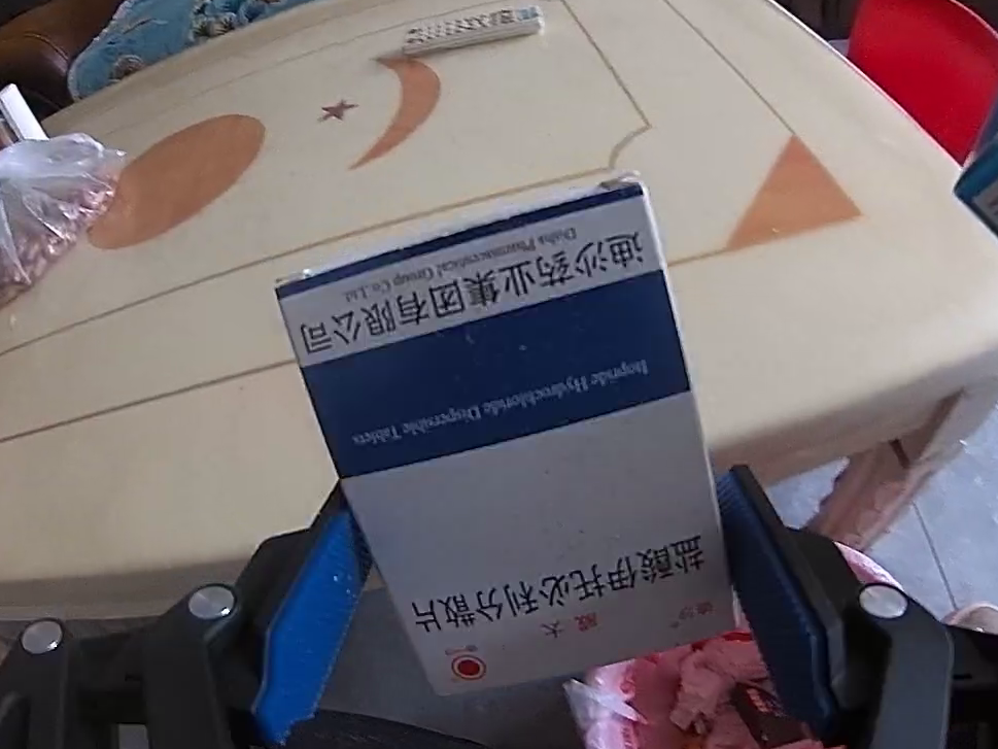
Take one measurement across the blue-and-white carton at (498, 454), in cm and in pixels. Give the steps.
Actual size ≈ 5.9 cm
Edge pixels: (346, 497), (693, 399)
Apparent size = √((693 − 346)² + (497 − 399)²) = 361 px
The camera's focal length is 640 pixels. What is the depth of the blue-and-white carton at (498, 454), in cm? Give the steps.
Depth = focal length × actual size / apparent size = 640 × 5.9 / 361 = 10.5 cm
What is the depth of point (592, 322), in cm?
9.6
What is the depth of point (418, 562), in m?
0.102
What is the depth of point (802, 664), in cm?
7.1
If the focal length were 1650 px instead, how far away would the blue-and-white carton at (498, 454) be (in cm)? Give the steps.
Depth = focal length × actual size / apparent size = 1650 × 5.9 / 361 = 27.0 cm
